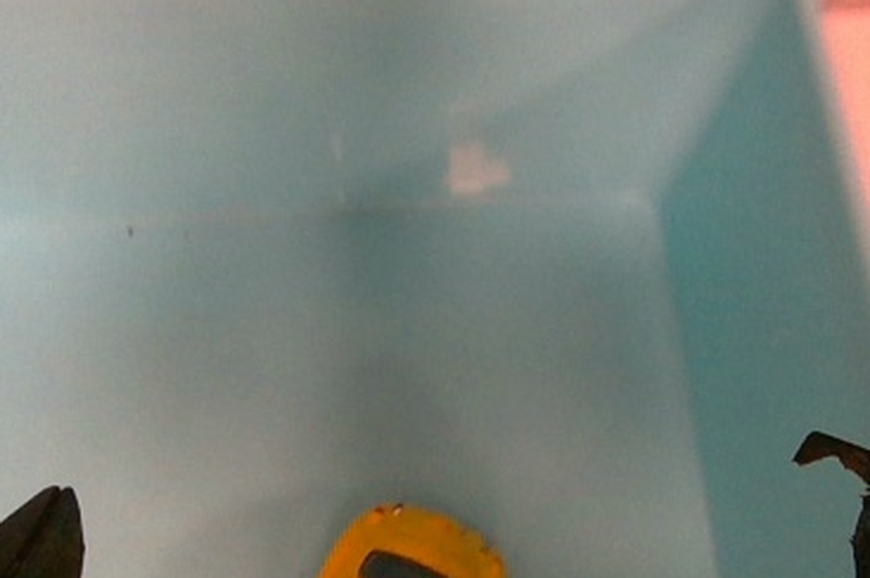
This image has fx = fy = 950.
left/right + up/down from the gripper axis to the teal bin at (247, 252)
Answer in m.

The gripper should go 0.044 m left and 0.062 m down.

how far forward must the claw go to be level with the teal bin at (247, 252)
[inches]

6.9 in or so.

